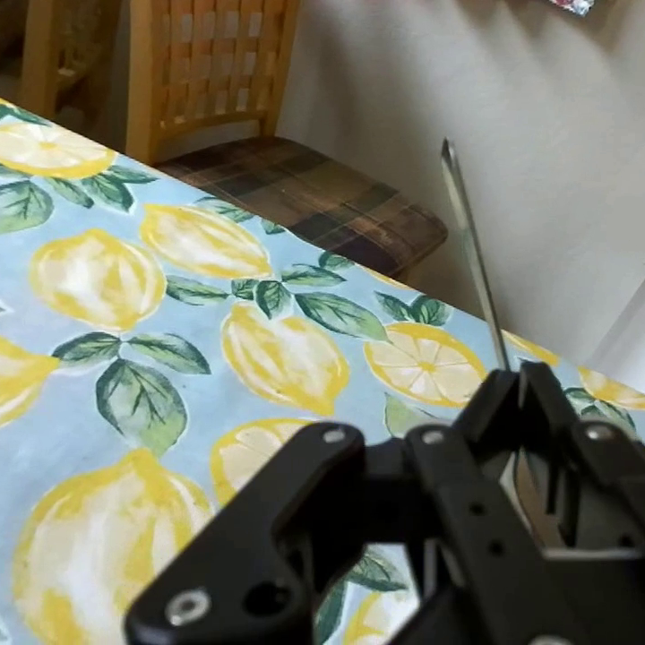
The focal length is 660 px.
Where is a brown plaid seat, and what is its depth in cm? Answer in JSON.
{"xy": [266, 173], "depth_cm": 118.4}
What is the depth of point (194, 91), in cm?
113.1
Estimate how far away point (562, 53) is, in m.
1.21
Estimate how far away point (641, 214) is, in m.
1.33
